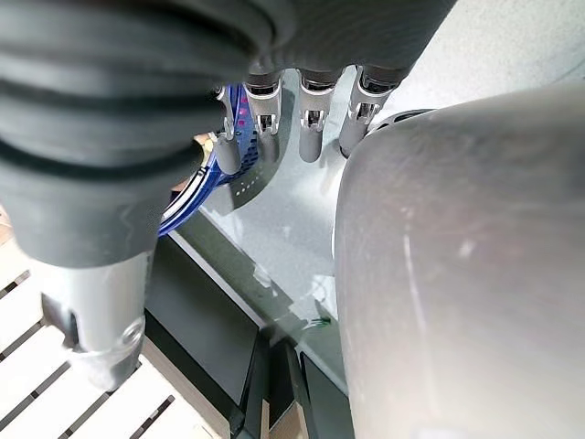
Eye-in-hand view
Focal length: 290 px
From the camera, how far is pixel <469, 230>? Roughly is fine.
Roughly 0.09 metres.
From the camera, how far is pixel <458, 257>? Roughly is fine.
Roughly 0.09 metres.
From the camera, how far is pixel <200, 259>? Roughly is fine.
Roughly 0.80 metres.
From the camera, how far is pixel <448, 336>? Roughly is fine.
Roughly 0.08 metres.
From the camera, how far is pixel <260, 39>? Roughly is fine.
Roughly 0.06 metres.
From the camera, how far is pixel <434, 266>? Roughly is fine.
Roughly 0.09 metres.
